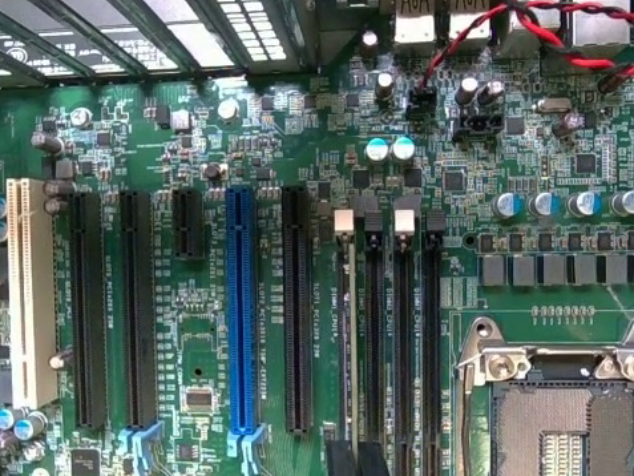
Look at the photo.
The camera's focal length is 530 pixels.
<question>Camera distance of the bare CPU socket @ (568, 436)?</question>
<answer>7.3 inches from the camera.</answer>
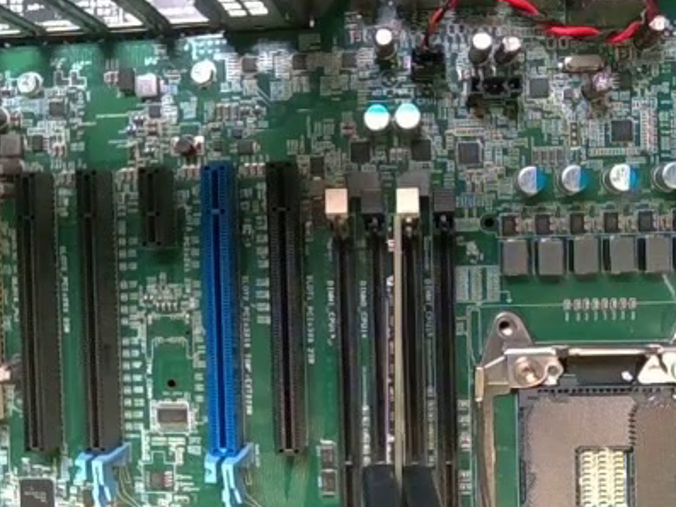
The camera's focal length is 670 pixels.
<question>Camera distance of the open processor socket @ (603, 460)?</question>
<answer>8.0 inches from the camera.</answer>
